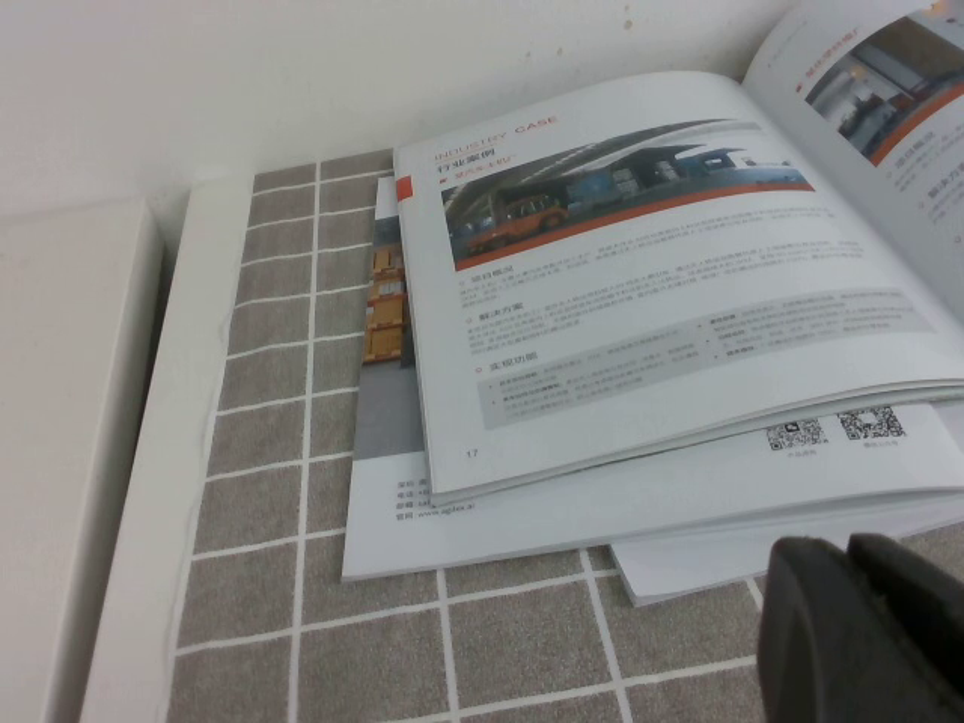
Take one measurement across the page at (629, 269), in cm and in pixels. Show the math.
Actual span ≈ 20.1 cm
Endpoints: (413, 317), (856, 220)
Apparent span = √((856 - 413)² + (317 - 220)²) = 453 px
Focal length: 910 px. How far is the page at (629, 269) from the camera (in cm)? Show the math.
Depth = focal length × actual span / apparent span = 910 × 20.1 / 453 = 40.4 cm
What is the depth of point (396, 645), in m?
0.29
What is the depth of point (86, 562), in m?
0.35
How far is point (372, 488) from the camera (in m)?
0.34
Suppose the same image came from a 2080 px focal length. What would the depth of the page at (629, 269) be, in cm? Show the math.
Depth = focal length × actual span / apparent span = 2080 × 20.1 / 453 = 92.3 cm
